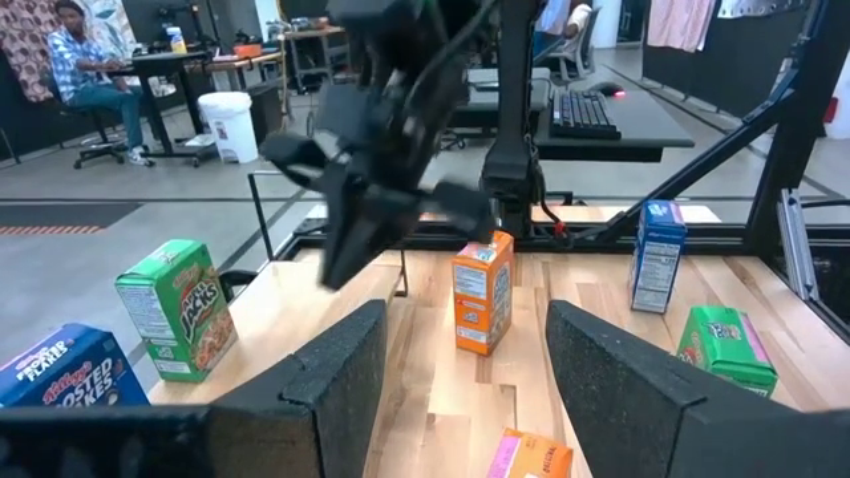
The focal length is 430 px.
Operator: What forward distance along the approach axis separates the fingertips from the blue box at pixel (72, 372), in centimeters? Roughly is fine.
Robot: 14 centimeters in the pointing direction.
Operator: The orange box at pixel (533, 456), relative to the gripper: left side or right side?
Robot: Going by the photo, right.
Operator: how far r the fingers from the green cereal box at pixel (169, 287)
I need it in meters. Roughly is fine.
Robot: The gap is 0.36 meters.
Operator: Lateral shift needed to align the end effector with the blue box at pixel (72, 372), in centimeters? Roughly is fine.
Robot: 24 centimeters to the left, roughly.
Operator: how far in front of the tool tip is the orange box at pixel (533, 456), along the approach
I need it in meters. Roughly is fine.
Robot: Still 0.12 meters.
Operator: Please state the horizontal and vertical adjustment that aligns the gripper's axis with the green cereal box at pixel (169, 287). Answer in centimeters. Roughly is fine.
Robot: Go 24 centimeters to the left and 11 centimeters down.
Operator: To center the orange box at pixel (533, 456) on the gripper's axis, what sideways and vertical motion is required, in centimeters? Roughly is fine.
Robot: In the gripper frame, pointing the fingers straight at the orange box at pixel (533, 456) calls for a shift of 6 centimeters to the right and 17 centimeters down.
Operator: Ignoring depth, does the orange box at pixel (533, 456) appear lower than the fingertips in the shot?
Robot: Yes.
